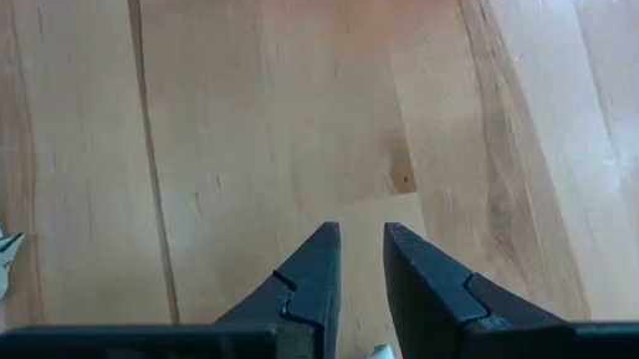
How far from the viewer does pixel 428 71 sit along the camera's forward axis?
151 millimetres

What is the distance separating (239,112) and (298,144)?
0.02 m

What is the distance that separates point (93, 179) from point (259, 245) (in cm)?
5.5

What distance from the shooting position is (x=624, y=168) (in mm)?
161

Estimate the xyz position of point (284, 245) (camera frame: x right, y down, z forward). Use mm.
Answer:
(-12, 22, 133)

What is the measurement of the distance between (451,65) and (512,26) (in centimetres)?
3.4

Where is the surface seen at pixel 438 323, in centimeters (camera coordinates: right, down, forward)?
(2.1, 2.5, 7.0)

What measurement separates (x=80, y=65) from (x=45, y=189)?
40 mm

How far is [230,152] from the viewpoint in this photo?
13.5 cm

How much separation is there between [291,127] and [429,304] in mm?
83

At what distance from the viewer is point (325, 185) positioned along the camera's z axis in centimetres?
13.9

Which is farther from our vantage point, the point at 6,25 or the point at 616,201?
the point at 616,201

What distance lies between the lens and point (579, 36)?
0.544ft

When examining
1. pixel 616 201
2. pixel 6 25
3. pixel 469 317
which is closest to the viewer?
pixel 469 317

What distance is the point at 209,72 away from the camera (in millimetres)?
137

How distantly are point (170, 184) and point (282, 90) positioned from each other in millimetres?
49

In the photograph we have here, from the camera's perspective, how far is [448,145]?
14.8cm

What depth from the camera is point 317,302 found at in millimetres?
65

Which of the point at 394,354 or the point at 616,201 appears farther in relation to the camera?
the point at 616,201

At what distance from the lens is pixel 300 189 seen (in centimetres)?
13.7

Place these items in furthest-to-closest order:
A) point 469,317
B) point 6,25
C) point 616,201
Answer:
1. point 616,201
2. point 6,25
3. point 469,317

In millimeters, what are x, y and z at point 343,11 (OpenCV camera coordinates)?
(9, -62, 149)

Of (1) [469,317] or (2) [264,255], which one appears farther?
(2) [264,255]
